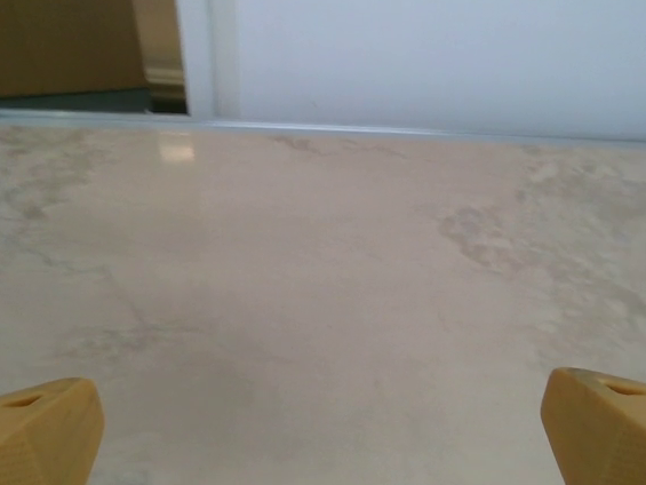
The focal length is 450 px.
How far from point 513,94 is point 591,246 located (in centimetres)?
26.0

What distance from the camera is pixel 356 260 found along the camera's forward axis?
37.6cm

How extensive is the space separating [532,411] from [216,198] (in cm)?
30.4

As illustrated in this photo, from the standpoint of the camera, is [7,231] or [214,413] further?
[7,231]

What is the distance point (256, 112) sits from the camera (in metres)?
0.586

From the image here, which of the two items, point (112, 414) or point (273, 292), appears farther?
point (273, 292)

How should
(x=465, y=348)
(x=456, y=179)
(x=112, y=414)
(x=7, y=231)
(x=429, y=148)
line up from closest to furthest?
(x=112, y=414)
(x=465, y=348)
(x=7, y=231)
(x=456, y=179)
(x=429, y=148)

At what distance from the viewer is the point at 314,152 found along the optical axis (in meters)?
0.476

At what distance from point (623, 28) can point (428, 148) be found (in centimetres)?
28.5

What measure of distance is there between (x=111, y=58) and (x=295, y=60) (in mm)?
1575

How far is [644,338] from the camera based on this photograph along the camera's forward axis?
1.153 ft

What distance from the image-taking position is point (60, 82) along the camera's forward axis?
1809 mm

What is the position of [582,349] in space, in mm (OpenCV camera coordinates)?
(195, 80, 339)

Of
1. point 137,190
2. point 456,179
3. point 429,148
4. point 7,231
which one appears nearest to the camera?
point 7,231

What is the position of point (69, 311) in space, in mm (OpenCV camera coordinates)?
(-182, 50, 315)

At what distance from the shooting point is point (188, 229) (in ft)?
1.249

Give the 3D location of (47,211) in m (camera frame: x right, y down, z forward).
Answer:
(-0.240, -0.027, 0.379)

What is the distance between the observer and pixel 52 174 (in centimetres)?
41.2

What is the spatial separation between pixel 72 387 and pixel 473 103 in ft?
1.978

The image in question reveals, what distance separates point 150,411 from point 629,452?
266 millimetres

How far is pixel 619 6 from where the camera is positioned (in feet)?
1.670

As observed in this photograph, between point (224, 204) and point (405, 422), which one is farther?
point (224, 204)

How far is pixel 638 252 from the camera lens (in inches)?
16.49
